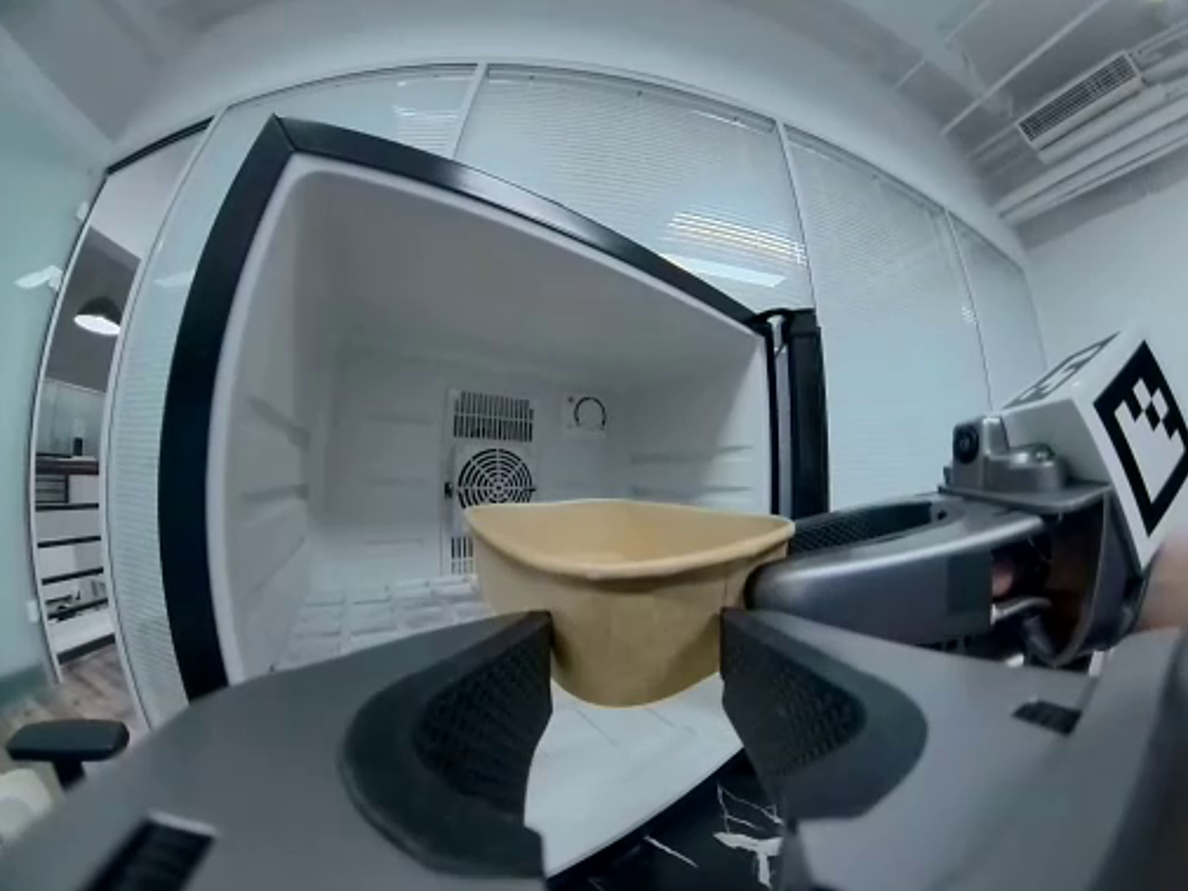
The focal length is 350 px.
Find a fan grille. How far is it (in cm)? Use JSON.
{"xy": [495, 478], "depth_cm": 35.5}
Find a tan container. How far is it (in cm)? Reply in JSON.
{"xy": [631, 581], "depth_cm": 8.5}
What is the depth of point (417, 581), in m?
0.301
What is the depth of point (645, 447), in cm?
44.3
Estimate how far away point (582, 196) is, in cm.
84.6
